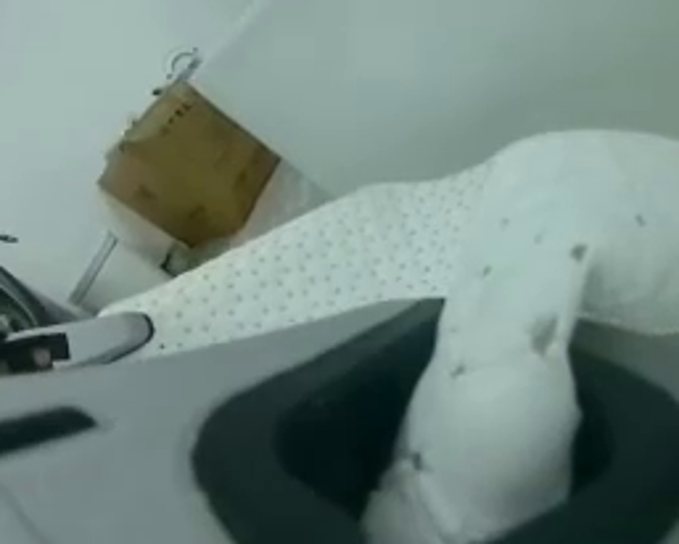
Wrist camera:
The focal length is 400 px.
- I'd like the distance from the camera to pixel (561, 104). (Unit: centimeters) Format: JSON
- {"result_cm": 34.8}
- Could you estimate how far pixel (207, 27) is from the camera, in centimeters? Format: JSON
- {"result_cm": 257.1}
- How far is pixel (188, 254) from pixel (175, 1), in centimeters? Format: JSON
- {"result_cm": 175.1}
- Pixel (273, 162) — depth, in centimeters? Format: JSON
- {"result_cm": 199.6}
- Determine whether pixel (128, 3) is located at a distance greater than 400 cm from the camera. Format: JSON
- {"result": false}
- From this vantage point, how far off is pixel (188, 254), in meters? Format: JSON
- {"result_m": 2.358}
